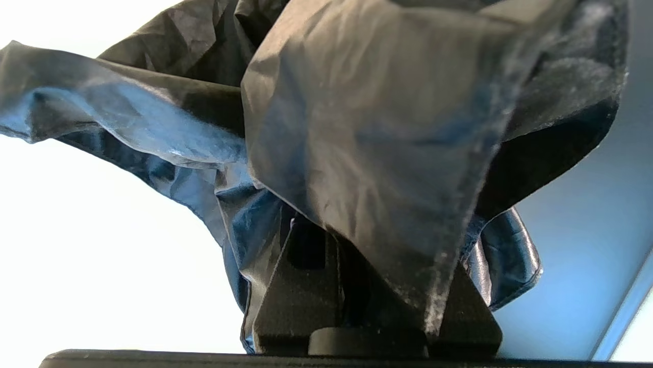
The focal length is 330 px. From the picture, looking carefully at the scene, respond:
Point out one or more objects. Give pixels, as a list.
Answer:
- rumpled fabric [357, 128]

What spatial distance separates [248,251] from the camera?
13.0 centimetres

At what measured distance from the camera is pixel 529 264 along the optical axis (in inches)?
5.14
